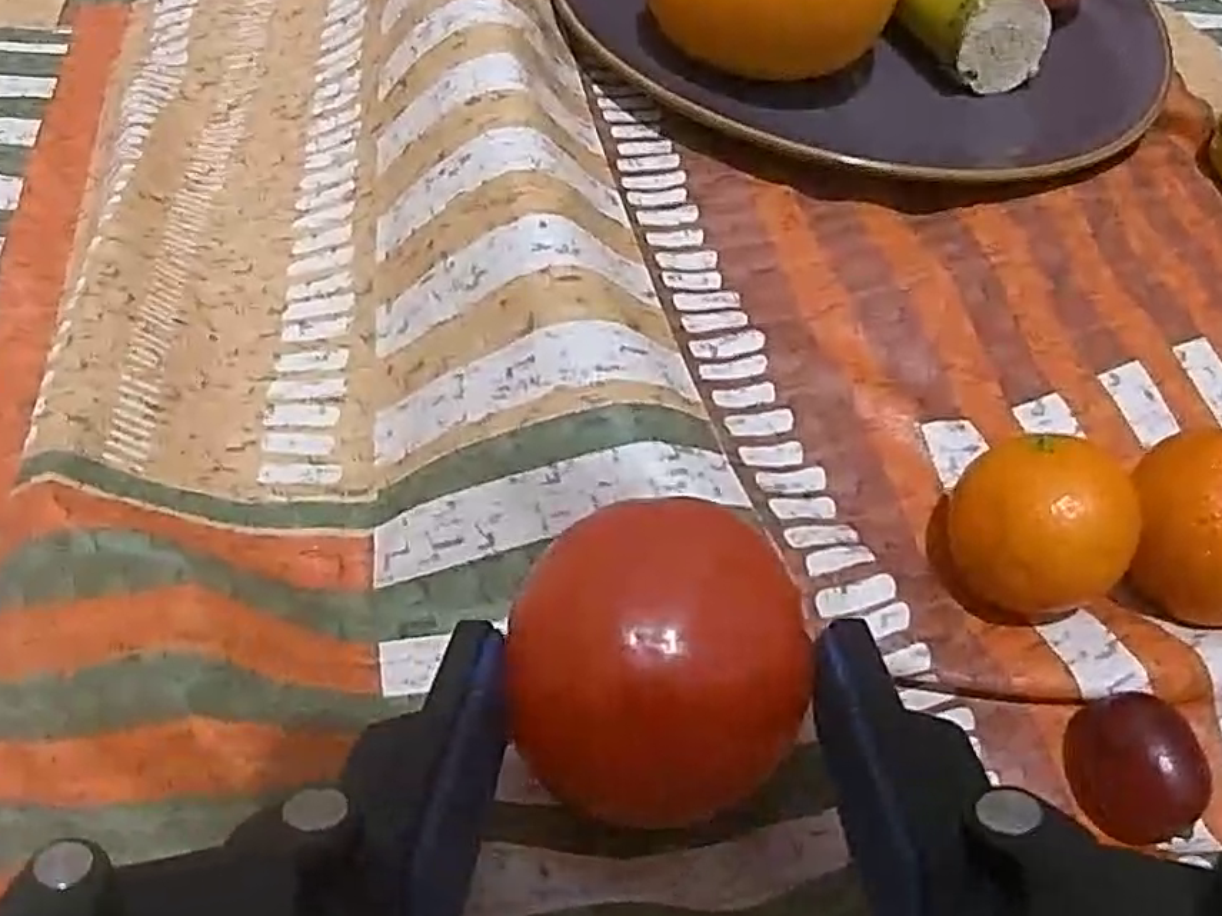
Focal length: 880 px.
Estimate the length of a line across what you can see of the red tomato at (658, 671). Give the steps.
Real span ≈ 4.4 cm
Endpoints: (658, 499), (658, 828)
Span in the image = 828 − 499 = 329 px
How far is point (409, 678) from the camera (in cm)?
14.2
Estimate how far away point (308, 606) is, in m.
0.15
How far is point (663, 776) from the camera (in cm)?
10.2
